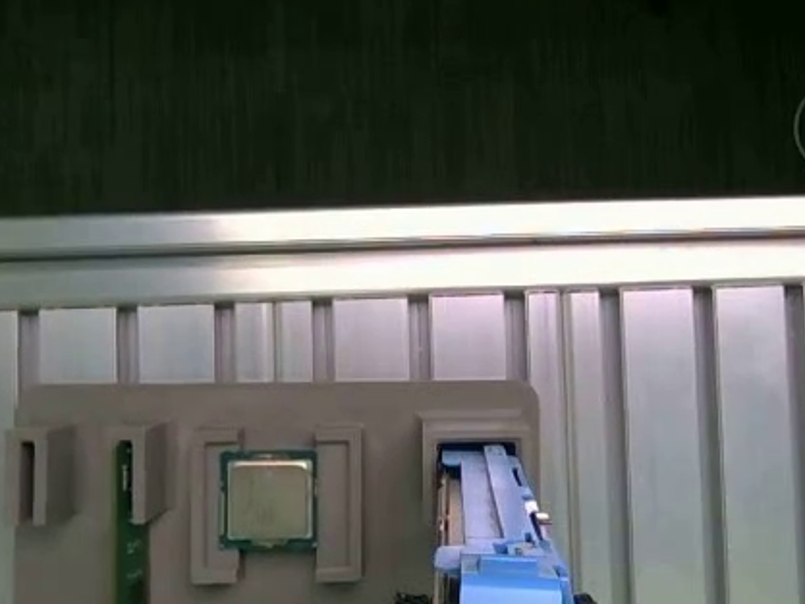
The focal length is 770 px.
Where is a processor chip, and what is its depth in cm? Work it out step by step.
Position in the image: (269, 506)
Edge pixels: (268, 452), (268, 549)
Span in pixels = 549 - 452 = 97 px
True span ≈ 3.7 cm
Distance from the camera = focal length * true span / span in pixels = 770 * 3.7 / 97 = 29.4 cm
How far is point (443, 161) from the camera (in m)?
1.14
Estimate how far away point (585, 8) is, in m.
1.17
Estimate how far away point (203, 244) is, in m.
0.31
